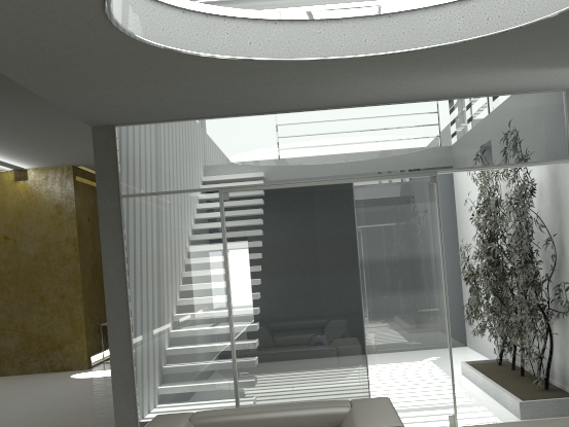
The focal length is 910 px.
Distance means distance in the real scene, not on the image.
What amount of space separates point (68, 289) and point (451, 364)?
28.9 ft

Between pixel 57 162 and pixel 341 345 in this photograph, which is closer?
pixel 341 345

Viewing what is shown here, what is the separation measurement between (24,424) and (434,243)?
4.86 meters

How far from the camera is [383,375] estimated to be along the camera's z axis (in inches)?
290

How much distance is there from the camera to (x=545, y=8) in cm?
504

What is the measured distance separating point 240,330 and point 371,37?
284cm

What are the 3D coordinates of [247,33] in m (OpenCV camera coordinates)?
(-0.22, -1.07, 5.51)

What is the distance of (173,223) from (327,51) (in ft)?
8.05

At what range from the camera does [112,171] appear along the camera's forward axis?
7.57 m

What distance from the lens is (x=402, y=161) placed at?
24.6 feet

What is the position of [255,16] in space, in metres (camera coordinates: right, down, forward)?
(-0.17, -1.18, 5.54)

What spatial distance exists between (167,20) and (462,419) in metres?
4.42

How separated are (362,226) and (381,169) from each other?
0.50 meters

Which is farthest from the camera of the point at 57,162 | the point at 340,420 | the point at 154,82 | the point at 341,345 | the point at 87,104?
the point at 57,162

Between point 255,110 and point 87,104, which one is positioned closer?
point 87,104

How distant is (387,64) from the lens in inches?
236

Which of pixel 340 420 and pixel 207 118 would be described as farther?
pixel 207 118

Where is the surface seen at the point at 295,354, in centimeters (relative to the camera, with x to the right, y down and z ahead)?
(9, 115, 740)

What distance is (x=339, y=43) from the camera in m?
5.67

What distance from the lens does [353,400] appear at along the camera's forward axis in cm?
559

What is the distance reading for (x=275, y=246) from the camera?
7.45m

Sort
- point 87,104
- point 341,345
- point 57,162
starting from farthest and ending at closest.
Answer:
point 57,162 → point 341,345 → point 87,104

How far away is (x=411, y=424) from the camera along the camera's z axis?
7.34 meters
